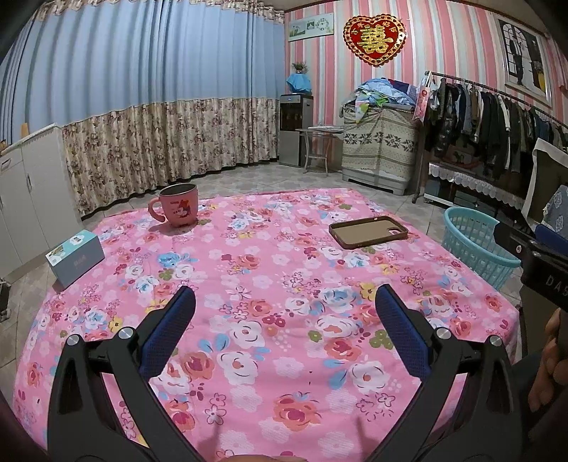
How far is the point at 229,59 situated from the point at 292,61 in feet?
3.410

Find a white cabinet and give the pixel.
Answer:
(32,192)

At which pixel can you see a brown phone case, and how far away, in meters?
[367,232], 0.379 meters

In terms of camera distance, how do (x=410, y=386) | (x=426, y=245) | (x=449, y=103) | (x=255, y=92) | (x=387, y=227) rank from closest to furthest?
(x=410, y=386) → (x=426, y=245) → (x=387, y=227) → (x=449, y=103) → (x=255, y=92)

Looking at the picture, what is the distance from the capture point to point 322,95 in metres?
2.581

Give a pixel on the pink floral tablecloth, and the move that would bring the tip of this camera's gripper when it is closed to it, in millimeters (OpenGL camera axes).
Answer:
[270, 284], offset (-16, -38, -135)

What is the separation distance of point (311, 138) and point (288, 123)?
1.392 feet

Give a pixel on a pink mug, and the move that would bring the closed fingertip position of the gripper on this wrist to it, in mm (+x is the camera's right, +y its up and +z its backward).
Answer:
(176, 210), offset (-199, 65, -244)

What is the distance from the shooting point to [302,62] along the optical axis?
2513mm

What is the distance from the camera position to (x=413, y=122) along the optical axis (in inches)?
64.07

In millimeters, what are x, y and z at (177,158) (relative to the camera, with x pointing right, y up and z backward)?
(-1197, 767, -2189)

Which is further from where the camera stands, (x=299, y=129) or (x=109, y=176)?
(x=299, y=129)

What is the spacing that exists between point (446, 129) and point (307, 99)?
1853mm

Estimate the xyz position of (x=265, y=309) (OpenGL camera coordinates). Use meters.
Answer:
(-0.020, -0.091, -0.228)

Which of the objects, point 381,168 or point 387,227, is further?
point 381,168

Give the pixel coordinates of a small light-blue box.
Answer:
(75, 257)

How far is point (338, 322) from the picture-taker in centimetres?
20.9

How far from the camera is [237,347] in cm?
18.2

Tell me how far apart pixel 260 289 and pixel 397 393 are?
0.633 feet

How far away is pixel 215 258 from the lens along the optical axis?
310mm

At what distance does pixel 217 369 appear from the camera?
0.520ft

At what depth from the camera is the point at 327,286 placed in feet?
0.856
